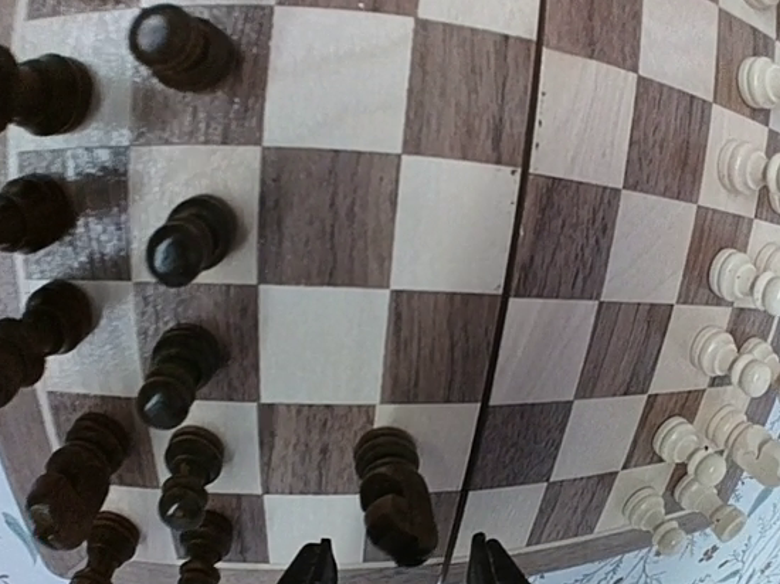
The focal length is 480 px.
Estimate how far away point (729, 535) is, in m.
0.136
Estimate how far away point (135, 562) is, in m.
0.129
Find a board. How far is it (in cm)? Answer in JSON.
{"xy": [443, 250], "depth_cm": 11.0}
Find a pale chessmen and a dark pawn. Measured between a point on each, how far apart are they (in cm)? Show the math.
Pale chessmen: pixel (680, 444), depth ≈ 13.8 cm
Dark pawn: pixel (396, 505), depth ≈ 9.8 cm
Difference in the image plane ≈ 9.5 cm
Depth difference = 13.8 - 9.8 = 4.0 cm
Total distance = √(difference in the image plane² + depth difference²) = √(9.5² + 4.0²) = 10.3 cm
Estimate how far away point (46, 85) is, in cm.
6.7
